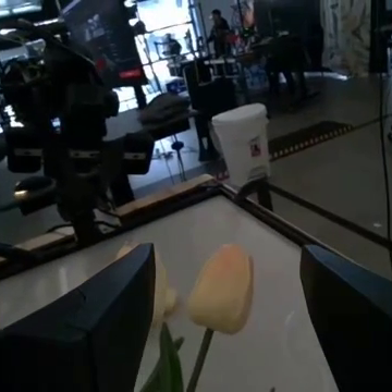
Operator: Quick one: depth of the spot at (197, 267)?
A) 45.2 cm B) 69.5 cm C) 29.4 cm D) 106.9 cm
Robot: B
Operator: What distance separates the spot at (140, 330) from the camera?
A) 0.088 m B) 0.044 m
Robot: A
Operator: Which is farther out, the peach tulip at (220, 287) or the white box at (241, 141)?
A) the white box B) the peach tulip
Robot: A
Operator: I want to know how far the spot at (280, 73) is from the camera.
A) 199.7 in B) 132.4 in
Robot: A
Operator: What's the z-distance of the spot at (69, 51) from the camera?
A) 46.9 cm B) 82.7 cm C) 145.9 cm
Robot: A
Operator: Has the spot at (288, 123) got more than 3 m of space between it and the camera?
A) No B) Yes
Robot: B
